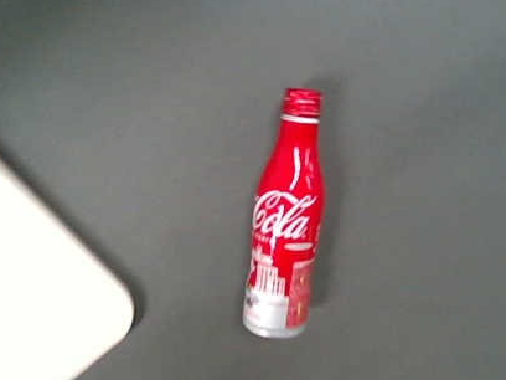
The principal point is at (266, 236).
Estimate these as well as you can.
Operator: Tell me the x, y and z of the coke bottle as seen from the camera, in millimetres, with x right, y down, z forward.
Robot: (15, -9, 356)
